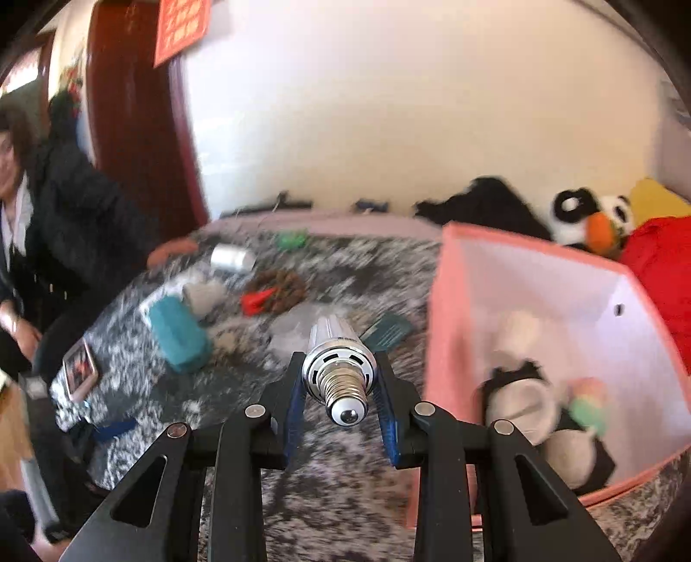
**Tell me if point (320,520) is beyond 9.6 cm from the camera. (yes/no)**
yes

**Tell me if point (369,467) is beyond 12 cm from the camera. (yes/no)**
yes

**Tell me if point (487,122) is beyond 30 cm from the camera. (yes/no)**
yes

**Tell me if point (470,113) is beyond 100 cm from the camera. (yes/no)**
no

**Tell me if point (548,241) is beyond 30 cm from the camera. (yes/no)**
yes

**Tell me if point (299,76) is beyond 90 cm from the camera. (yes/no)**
no

